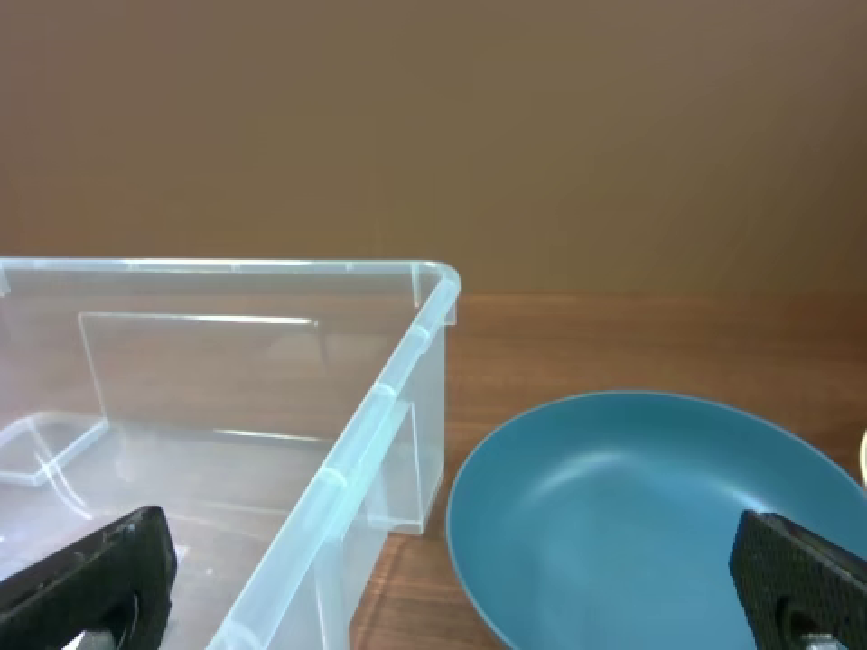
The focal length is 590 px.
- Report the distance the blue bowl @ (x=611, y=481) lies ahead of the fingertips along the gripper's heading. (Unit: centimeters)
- approximately 21.7 cm
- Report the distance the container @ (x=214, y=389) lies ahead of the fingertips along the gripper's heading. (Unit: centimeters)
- approximately 28.8 cm
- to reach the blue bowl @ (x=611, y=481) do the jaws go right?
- yes
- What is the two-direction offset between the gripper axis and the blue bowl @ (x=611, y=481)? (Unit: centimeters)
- right: 8.7 cm, down: 16.8 cm
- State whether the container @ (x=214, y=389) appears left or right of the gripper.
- left
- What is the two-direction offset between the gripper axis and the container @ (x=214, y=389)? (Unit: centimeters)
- left: 18.4 cm, down: 14.6 cm
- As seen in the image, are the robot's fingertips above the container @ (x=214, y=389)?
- no
